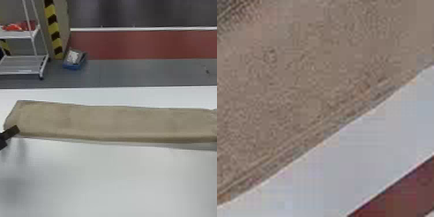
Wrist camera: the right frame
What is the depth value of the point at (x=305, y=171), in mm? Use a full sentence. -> Relative to the camera, the point at (x=305, y=171) sits at a depth of 353 mm.
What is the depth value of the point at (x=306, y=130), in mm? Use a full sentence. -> Relative to the camera, the point at (x=306, y=130) sits at a depth of 296 mm.
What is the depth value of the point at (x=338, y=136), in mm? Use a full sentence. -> Relative to the camera, the point at (x=338, y=136) sits at a depth of 346 mm.
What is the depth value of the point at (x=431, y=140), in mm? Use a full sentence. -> Relative to the camera, the point at (x=431, y=140) sits at a depth of 429 mm.
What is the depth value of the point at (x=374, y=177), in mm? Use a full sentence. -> Relative to the camera, the point at (x=374, y=177) sits at a depth of 419 mm.
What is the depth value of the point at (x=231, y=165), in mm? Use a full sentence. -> Relative to the camera, the point at (x=231, y=165) sits at a depth of 276 mm.
